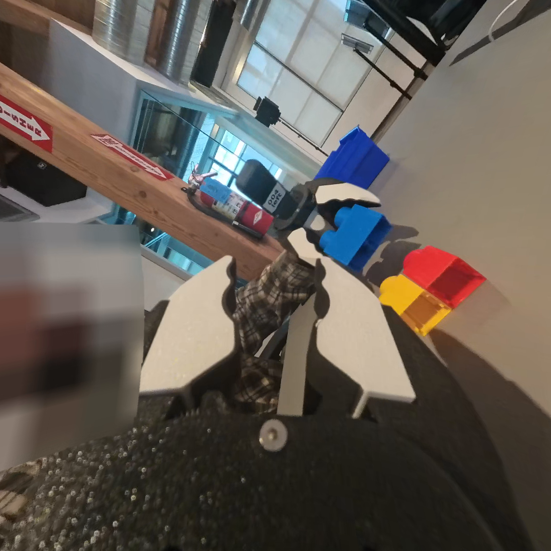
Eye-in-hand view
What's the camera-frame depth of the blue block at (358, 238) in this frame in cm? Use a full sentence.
The distance from the camera to the blue block at (358, 238) is 24.0 centimeters.
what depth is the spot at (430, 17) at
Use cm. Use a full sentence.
From the viewpoint of this photo, the spot at (430, 17) is 177.8 centimeters away.
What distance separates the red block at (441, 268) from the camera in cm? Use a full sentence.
The camera is separated from the red block at (441, 268) by 17.3 centimeters.
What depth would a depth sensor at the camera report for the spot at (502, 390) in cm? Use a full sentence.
The spot at (502, 390) sits 12.9 centimeters from the camera.
